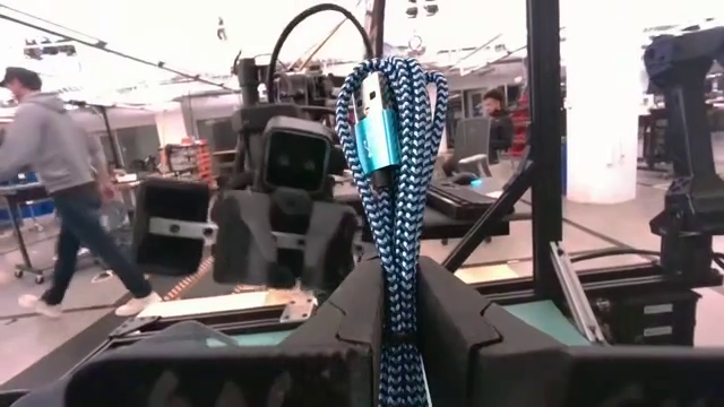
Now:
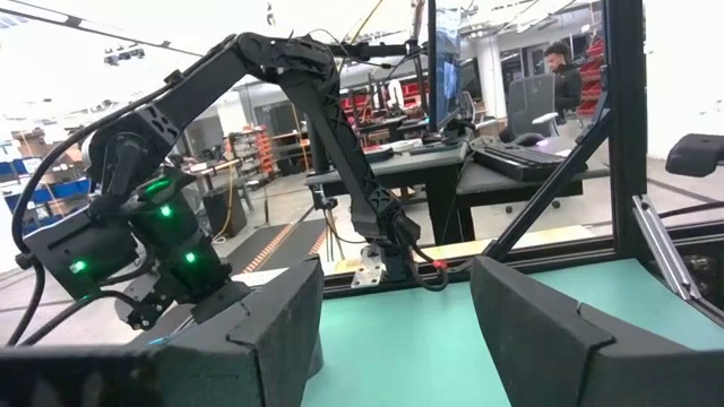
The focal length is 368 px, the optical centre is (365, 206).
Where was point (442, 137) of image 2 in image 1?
hidden
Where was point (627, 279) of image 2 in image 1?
[543, 320]
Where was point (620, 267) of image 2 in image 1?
[537, 307]
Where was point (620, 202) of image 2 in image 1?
[539, 246]
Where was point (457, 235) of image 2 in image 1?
hidden
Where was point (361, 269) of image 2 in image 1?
[292, 302]
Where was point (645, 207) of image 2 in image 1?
[560, 253]
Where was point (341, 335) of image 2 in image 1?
hidden
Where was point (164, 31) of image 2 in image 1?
[101, 30]
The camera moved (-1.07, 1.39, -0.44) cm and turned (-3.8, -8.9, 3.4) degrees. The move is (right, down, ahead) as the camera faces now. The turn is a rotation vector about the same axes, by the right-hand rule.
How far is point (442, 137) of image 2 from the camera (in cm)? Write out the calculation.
Same point in image 1: hidden, so can't triangulate
Depth by eye: about 123.7 cm
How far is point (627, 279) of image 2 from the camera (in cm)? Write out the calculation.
Same point in image 1: (543, 320)
Lens distortion: small
Corrected for the turn = (543, 320) rotated by (3.8, 8.9, -3.4) degrees = (622, 290)
Parallax in y = 290 - 279 = 11 px
Pixels from centre = 290 - 206 = 84 px
Depth = (focal length * move down - pixels from centre * move ahead) / parallax = (368 * 1.39 - 84 * (-0.44)) / 11 = (511.52 - (-36.96)) / 11 = 548.48 / 11 = 49.9 cm
